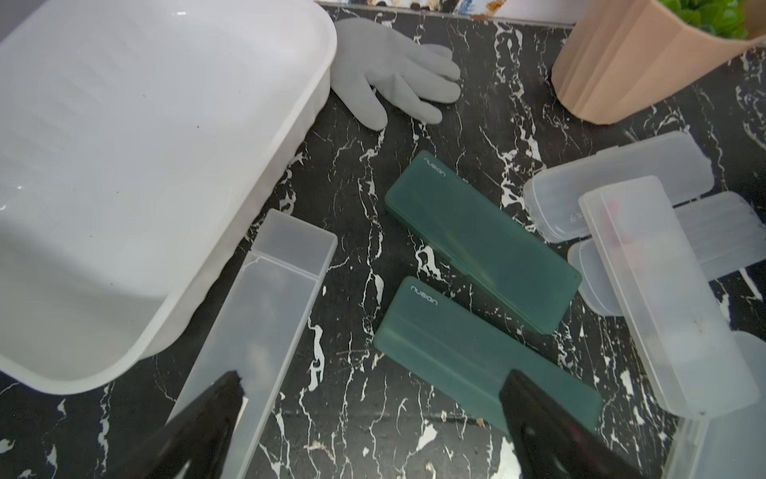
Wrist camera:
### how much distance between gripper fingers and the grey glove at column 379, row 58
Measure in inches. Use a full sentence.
The grey glove at column 379, row 58 lies roughly 12.3 in from the fingertips.

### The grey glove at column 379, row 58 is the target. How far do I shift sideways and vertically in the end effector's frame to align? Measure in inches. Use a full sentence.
The alignment correction needed for the grey glove at column 379, row 58 in the end effector's frame is 0.2 in right and 4.6 in up.

